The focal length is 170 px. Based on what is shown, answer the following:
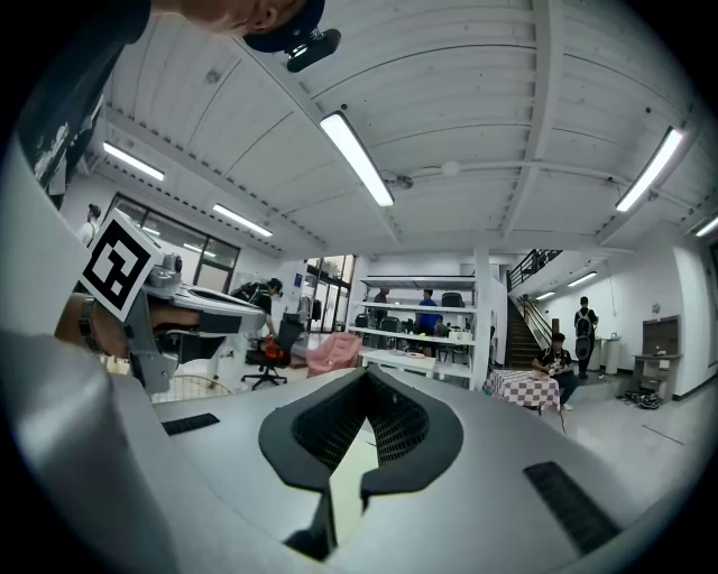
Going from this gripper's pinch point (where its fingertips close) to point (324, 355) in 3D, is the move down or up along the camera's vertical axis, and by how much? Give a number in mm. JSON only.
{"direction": "down", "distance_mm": 1015}

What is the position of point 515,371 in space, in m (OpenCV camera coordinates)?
(1.866, 1.071, 1.601)

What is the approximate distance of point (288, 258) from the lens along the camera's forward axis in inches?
185.91

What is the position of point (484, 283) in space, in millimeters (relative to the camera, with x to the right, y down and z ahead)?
(1769, -63, 2288)

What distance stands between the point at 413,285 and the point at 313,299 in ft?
14.358

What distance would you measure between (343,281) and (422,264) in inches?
139.27

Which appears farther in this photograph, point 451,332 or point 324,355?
point 324,355

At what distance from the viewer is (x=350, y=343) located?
2.575 meters

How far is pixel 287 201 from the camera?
8.220 ft

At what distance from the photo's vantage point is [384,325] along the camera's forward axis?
2.576 metres

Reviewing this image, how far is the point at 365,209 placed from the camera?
101.14 inches

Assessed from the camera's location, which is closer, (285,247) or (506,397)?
(506,397)

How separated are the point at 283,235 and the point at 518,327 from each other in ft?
24.041

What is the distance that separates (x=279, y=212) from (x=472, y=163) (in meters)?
3.107

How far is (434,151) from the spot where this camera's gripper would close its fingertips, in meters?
2.086

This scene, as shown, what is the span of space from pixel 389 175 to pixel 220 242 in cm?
448.7

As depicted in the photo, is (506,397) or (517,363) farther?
(517,363)

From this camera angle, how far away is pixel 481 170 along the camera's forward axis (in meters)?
1.468

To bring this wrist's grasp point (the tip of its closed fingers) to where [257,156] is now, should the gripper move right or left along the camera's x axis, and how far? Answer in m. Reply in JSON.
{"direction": "left", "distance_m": 1.378}

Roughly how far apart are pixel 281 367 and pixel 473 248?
11.488 feet

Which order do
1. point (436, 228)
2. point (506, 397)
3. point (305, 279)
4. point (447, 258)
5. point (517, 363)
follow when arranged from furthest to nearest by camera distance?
point (447, 258), point (305, 279), point (517, 363), point (436, 228), point (506, 397)

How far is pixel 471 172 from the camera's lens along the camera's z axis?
1.527 meters

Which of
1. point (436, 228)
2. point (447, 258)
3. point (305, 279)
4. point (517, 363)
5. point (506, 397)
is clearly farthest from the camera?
point (447, 258)

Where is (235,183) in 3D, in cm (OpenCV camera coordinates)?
(-210.6, -165.1, 202.6)

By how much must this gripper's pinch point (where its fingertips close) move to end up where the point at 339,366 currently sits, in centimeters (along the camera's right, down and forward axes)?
(-37.9, 101.8, 204.8)

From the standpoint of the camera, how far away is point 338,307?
23.202ft

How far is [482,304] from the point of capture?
7.085 ft
